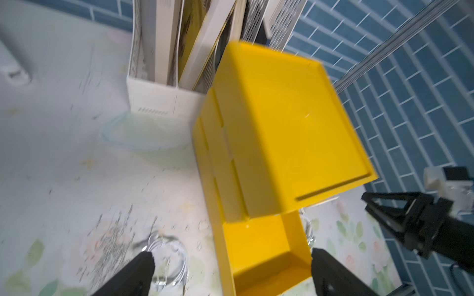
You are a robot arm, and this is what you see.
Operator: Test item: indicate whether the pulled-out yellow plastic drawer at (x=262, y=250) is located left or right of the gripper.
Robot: right
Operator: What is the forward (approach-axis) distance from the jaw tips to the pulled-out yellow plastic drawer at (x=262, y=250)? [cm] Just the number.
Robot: 18.0
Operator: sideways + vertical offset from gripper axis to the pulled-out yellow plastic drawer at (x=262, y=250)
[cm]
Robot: 6.9 right, 24.7 down
